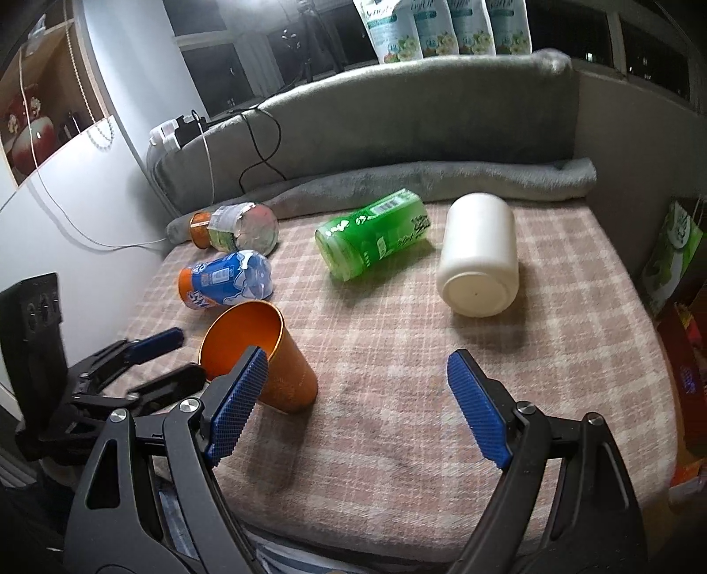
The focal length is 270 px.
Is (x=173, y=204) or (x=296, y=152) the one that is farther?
(x=173, y=204)

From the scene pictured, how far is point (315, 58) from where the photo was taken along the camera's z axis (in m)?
0.870

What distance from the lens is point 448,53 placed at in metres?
0.324

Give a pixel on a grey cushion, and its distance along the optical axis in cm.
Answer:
[397, 128], 34.5 cm

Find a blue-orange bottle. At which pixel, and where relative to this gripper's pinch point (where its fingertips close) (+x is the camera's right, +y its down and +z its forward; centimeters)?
(225,282), offset (-14.7, -3.2, 15.4)

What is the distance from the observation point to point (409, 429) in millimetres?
176

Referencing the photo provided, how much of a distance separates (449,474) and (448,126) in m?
0.398

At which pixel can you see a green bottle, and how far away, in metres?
(375, 234), 0.274 metres

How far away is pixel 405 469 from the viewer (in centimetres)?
15.4

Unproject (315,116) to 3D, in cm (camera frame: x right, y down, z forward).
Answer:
(-5.9, -24.4, 35.3)

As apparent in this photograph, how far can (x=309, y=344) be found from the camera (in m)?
0.259

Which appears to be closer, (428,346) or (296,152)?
(428,346)

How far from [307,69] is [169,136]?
1.026 ft

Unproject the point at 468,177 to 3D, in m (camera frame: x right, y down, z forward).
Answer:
(0.149, -0.133, 0.319)

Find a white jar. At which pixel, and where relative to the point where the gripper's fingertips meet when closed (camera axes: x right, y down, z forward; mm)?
(479, 256), offset (91, -53, 58)

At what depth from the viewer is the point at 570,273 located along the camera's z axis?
219mm

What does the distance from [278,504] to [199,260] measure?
0.436 meters

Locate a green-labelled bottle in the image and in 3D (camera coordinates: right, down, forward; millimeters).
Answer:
(234, 229), at (-160, -65, 333)

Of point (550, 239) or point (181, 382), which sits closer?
point (181, 382)

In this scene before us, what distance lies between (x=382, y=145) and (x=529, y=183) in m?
0.217

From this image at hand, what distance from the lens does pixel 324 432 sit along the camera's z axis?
7.52 inches

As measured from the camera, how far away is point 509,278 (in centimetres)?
18.1
